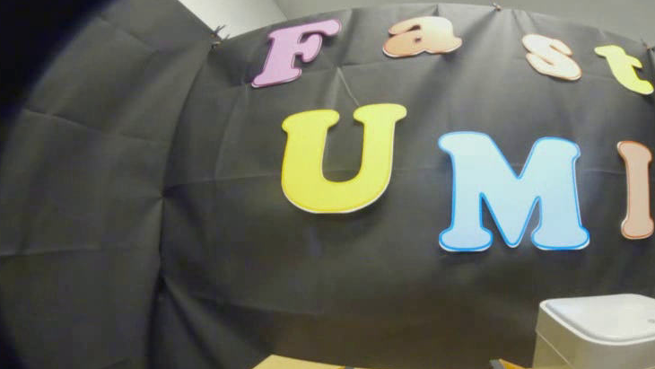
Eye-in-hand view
camera depth of the bin at pixel <619, 343> (centimetres):
13
the spot at pixel <321, 152> z distance from camera (centimetres):
83
deeper object, the spot at pixel <317, 39> vs the spot at pixel <224, 250>:
spot at pixel <317, 39>
the spot at pixel <196, 146> distance to camera (centimetres):
98
